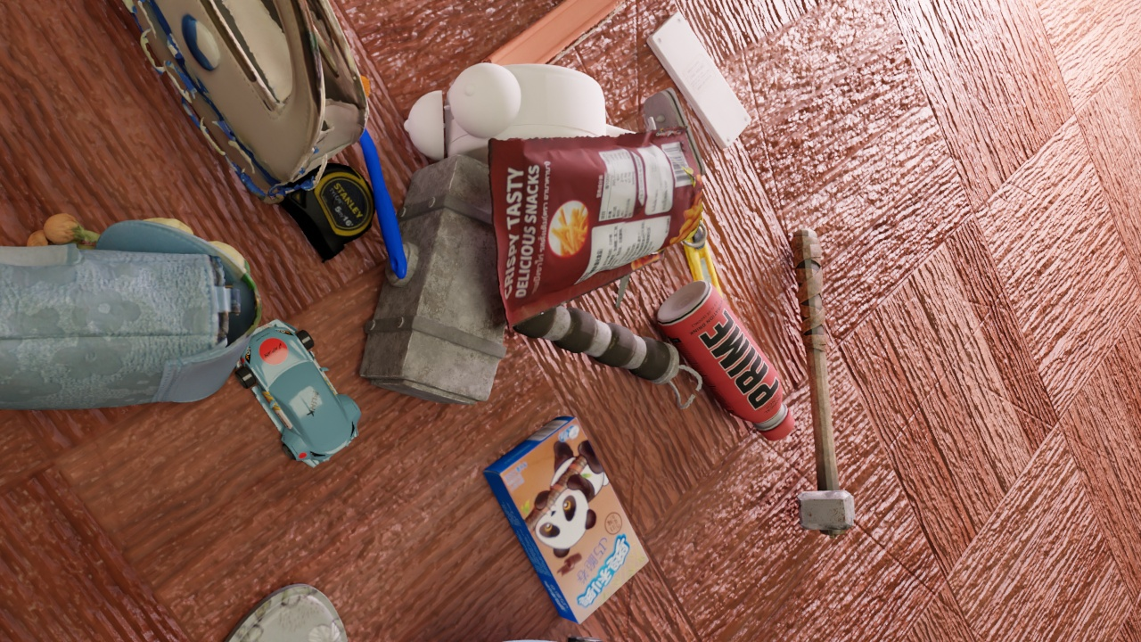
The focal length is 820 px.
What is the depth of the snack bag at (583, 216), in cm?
61.4
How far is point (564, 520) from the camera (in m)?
0.675
